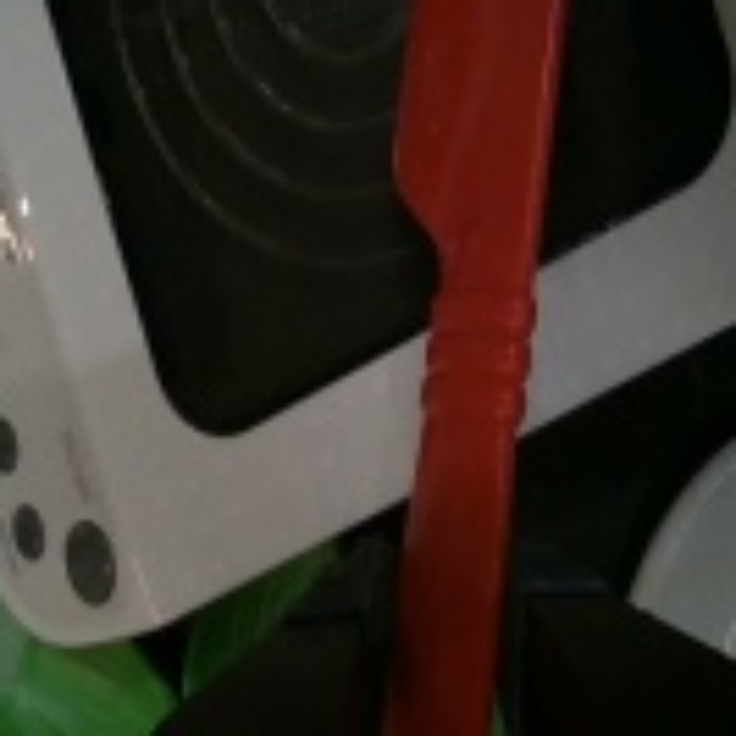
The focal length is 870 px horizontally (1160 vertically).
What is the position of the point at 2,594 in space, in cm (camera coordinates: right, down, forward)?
(-7.9, 3.7, 18.8)

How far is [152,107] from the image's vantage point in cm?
17.4

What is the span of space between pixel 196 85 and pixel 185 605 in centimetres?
7.6

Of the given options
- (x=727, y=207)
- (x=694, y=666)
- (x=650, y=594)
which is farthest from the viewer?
(x=650, y=594)

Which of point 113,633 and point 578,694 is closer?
point 578,694

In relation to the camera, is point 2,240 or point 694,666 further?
point 2,240

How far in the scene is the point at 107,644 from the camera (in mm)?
197

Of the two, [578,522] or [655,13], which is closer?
[655,13]

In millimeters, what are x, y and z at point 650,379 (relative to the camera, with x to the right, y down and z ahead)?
(61, 2, 188)

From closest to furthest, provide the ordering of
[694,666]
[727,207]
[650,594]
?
[694,666]
[727,207]
[650,594]

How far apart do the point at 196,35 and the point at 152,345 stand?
1.80 inches

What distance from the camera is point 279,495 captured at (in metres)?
0.167

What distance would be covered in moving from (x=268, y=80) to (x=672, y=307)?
0.082 m

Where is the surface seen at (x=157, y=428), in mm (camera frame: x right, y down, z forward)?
(-41, 9, 171)

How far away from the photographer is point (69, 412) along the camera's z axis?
176 mm

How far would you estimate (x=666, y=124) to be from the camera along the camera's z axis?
16.1 centimetres

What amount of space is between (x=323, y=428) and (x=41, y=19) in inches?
3.25

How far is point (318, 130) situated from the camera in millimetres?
169

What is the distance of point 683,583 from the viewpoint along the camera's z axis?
0.583 feet

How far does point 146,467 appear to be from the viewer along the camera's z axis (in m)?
0.171

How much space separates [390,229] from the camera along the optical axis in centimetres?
16.6

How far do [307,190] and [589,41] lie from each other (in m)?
0.057

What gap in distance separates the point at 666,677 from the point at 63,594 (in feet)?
0.433
